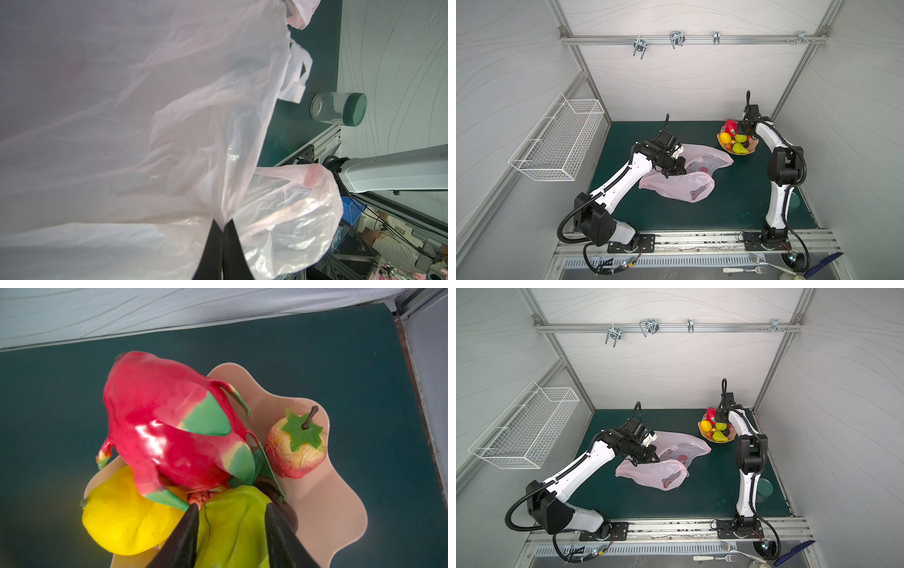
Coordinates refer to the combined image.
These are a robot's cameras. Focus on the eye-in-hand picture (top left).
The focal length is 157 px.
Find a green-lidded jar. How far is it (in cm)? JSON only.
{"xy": [335, 108], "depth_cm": 41.5}
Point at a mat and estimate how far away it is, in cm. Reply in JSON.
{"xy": [322, 60], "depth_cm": 46.1}
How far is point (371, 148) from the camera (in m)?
0.566
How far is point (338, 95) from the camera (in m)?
0.422
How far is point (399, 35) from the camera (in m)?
0.424
